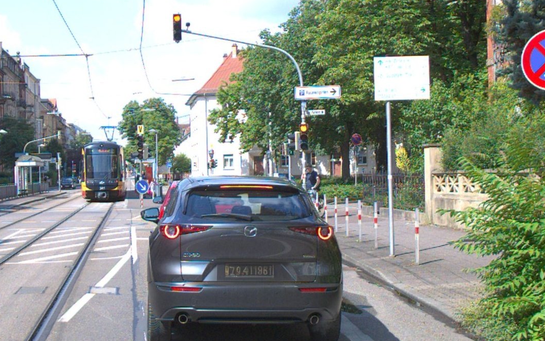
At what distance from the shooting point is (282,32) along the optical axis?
148 feet

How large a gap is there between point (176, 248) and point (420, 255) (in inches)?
351

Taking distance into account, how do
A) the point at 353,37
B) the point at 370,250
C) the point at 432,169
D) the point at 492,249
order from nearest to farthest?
the point at 492,249, the point at 370,250, the point at 432,169, the point at 353,37

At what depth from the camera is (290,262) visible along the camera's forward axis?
7.15 meters

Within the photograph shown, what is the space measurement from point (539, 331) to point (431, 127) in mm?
16427

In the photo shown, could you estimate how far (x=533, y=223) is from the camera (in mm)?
7298

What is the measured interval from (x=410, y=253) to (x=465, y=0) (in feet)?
77.3

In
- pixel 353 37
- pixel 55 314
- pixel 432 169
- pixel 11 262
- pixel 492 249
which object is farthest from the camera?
pixel 353 37

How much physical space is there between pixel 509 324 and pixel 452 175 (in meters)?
13.3

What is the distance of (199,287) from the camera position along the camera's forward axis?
7159mm

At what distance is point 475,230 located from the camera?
26.1 ft

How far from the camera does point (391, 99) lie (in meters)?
15.4

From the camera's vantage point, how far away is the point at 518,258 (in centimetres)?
748

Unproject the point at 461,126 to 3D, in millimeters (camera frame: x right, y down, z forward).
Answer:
(4930, -1092, 22105)

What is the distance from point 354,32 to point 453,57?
4527 millimetres

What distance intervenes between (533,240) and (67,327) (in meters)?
4.54

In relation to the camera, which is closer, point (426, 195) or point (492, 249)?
point (492, 249)

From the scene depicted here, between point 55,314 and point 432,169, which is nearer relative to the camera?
point 55,314

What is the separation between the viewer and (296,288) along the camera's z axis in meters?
7.06

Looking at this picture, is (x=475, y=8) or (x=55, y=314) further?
(x=475, y=8)

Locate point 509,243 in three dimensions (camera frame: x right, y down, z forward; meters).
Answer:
(2.26, 0.67, 8.13)

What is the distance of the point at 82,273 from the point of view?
12.9 m

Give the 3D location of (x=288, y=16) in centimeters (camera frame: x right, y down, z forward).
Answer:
(86, -813, 4599)
